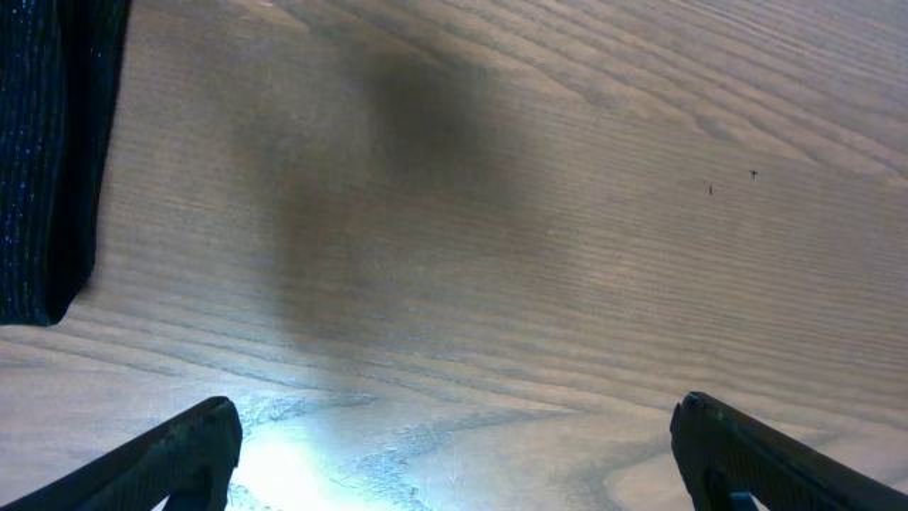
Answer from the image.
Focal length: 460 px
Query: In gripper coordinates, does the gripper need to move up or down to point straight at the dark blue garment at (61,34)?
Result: It's up.
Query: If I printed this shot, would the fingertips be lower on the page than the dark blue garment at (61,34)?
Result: Yes.
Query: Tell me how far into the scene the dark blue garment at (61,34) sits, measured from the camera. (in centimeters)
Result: It's about 19.0 centimeters away.
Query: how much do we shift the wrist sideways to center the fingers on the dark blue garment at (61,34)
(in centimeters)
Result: Roughly 16.5 centimeters to the left.
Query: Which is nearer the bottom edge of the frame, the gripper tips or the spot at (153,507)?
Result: The spot at (153,507) is nearer the bottom of the frame than the gripper tips.
